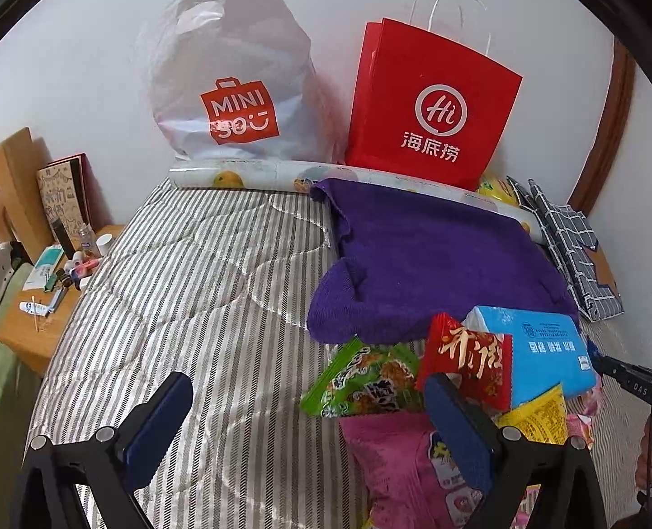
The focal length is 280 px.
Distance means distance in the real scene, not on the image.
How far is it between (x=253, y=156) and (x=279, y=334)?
25.6cm

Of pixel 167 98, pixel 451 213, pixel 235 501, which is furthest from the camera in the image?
pixel 451 213

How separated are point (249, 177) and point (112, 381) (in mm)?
284

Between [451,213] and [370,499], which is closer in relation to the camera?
[370,499]

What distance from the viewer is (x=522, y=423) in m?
0.124

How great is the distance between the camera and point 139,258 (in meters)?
0.246

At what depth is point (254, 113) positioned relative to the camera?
1.031 feet

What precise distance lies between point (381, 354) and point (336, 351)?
5.5 centimetres

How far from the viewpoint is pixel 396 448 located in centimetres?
11.4

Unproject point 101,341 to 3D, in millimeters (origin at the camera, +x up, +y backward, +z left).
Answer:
(-59, -169, 188)

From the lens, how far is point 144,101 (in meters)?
0.384

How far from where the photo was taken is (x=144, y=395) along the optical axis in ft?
0.493

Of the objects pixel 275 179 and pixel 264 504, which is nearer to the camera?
pixel 264 504

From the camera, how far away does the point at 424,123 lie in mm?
361

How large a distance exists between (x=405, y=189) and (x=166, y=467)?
0.399 meters

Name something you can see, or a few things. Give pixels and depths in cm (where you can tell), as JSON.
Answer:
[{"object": "striped grey-and-white bed cover", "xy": [205, 307], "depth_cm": 21.8}, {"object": "blue tissue pack", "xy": [544, 348], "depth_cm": 16.6}, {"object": "red paper bag", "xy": [431, 104], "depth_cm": 33.8}, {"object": "white plastic bag", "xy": [232, 77], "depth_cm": 26.6}, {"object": "big pink snack bag", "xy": [399, 474]}, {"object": "red packet", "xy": [472, 361], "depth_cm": 13.9}]

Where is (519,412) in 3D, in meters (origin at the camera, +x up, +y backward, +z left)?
(-0.091, -0.130, -0.130)

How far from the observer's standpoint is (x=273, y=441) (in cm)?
14.9
